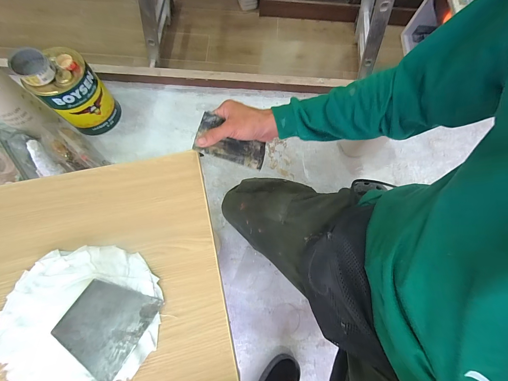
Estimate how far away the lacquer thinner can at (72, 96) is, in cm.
72.5
